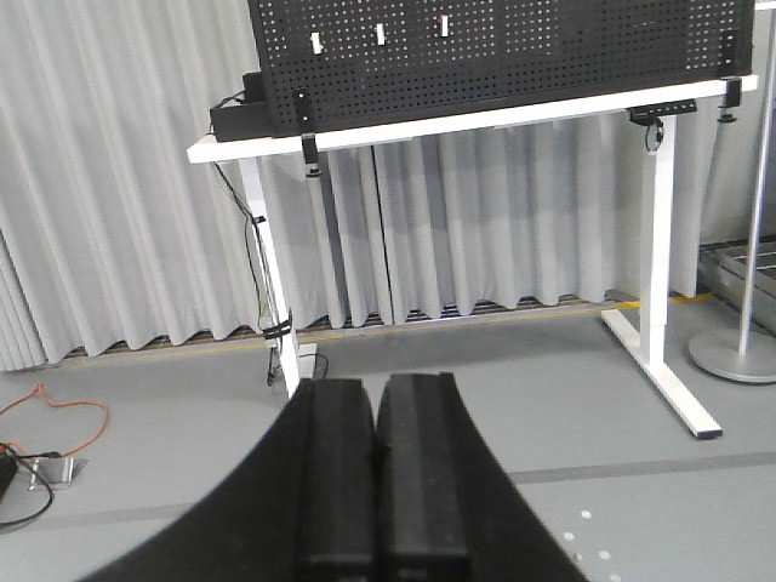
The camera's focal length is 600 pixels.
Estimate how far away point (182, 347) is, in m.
2.20
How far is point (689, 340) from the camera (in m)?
1.88
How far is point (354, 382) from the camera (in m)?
0.11
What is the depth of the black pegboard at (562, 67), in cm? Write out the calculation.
True size ≈ 98.0 cm
Edges: (262, 67), (749, 67)
Size in the image = 749 − 262 = 487 px
Distance from the camera = focal length × true size / size in the image = 600 × 98.0 / 487 = 120.7 cm
